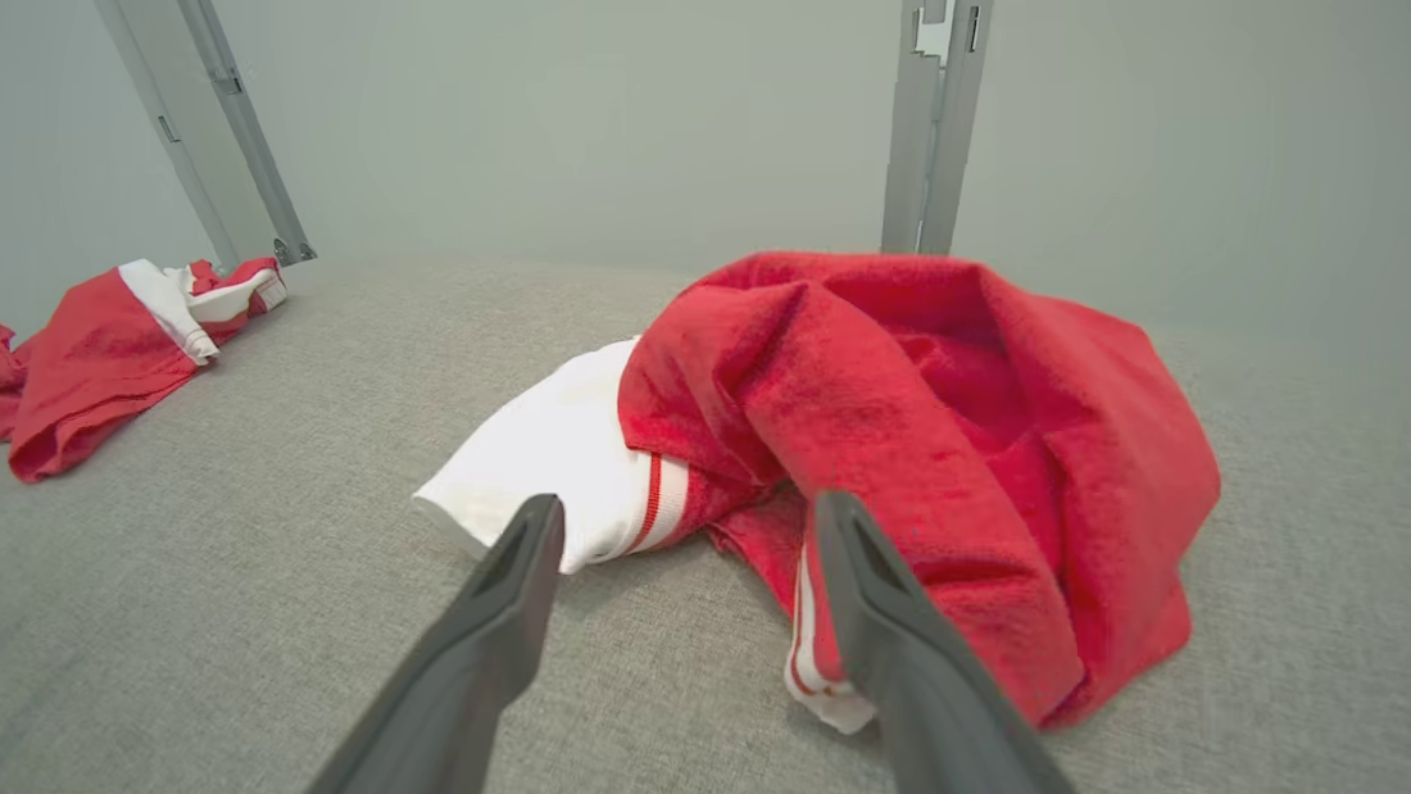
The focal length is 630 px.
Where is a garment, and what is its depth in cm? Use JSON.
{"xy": [911, 411], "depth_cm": 15.2}
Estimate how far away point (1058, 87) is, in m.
0.541
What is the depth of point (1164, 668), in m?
0.177
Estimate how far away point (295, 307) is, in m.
0.468
